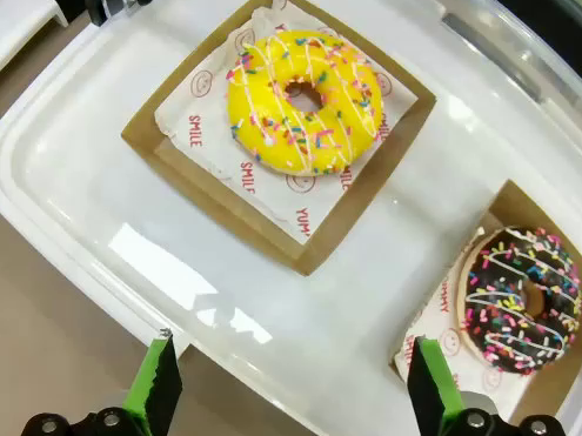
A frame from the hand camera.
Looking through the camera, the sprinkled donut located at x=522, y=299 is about 224 millimeters away.
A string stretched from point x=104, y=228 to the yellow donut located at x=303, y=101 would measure 142 millimeters.
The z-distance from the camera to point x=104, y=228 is 234 millimeters.
